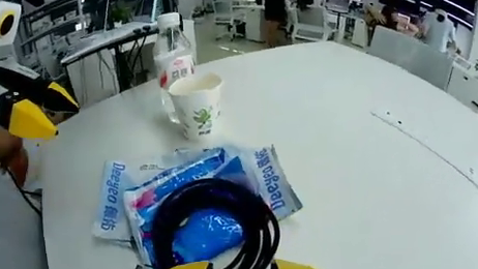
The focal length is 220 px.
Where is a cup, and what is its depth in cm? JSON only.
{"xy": [195, 93], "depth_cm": 24.6}
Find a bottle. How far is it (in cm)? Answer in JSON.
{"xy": [174, 57], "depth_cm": 26.9}
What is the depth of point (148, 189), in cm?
21.8
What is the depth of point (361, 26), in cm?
378.8
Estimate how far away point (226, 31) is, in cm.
402.7
